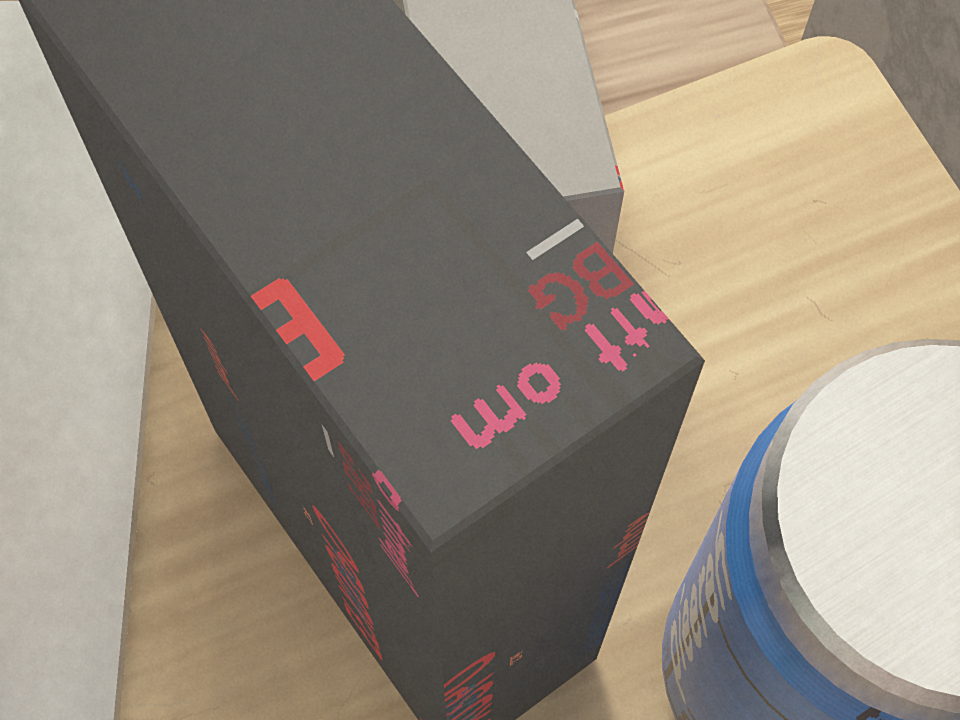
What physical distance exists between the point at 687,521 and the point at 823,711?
111 mm

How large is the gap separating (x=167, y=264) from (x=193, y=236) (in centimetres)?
4.5

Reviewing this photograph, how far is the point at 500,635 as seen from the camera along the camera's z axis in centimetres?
22.6

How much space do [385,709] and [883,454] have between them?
0.141 m

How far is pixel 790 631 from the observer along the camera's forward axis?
0.219 m

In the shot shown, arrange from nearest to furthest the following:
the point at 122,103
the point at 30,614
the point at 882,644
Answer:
1. the point at 122,103
2. the point at 882,644
3. the point at 30,614

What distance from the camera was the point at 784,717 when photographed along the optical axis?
0.240 m

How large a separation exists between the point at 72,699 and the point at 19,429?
0.065 m

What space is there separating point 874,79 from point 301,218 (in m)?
0.249

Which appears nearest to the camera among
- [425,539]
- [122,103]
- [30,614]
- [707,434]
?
[425,539]

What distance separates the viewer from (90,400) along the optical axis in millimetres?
339

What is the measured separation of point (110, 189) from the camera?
232mm

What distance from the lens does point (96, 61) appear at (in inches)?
7.31

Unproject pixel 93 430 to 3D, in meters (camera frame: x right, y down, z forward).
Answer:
(-0.090, 0.016, 0.336)

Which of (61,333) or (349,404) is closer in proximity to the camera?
(349,404)

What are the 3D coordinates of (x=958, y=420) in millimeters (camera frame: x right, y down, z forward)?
(74, 9, 223)

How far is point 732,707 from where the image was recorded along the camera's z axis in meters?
0.262

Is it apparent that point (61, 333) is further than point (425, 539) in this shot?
Yes

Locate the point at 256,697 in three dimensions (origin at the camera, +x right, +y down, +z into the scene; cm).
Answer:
(-4.9, 7.4, 31.7)

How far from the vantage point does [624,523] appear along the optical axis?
0.217 meters

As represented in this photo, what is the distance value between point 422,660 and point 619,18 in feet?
0.718

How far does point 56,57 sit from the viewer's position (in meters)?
0.194

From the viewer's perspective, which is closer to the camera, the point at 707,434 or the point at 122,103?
the point at 122,103
